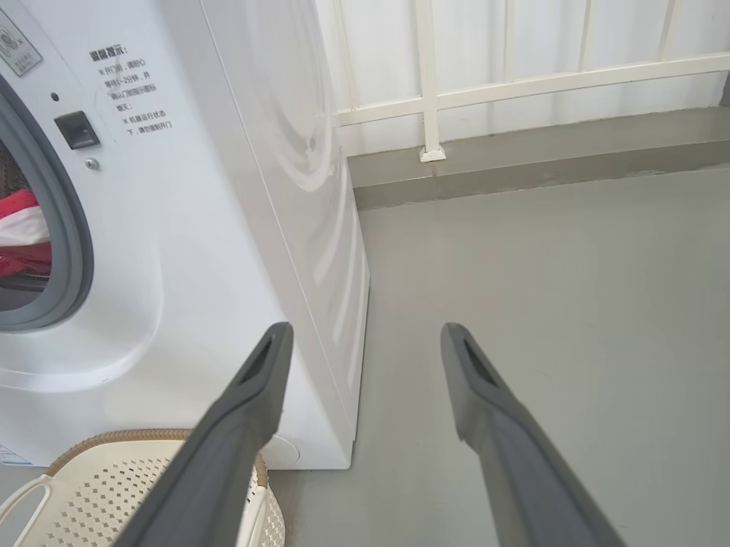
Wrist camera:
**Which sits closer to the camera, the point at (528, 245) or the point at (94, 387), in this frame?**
The point at (94, 387).

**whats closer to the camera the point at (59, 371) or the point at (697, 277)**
The point at (59, 371).

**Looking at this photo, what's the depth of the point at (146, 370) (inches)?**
About 14.5 inches.

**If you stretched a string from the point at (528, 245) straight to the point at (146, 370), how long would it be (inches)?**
About 29.0 inches.

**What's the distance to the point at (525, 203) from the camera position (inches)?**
About 36.8 inches.

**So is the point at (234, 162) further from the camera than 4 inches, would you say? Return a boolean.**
True

